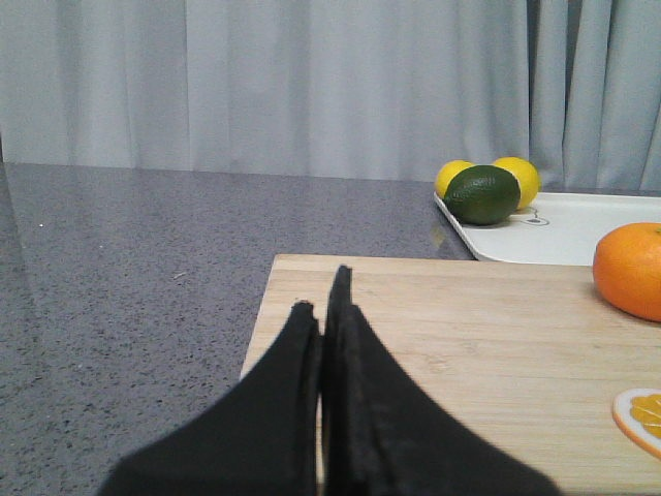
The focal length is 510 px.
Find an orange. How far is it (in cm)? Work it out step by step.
Pixel: (627, 253)
Endpoints: (626, 224), (626, 311)
Span in the image = 311 - 224 = 87 px
Actual span ≈ 6.1 cm
Depth = focal length * actual span / span in the image = 510 * 6.1 / 87 = 35.8 cm
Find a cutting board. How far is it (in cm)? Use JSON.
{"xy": [514, 346], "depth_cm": 29.9}
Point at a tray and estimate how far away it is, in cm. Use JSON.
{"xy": [556, 231], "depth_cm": 56.2}
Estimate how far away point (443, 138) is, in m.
0.777
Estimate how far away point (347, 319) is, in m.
0.107
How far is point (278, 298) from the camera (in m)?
0.346
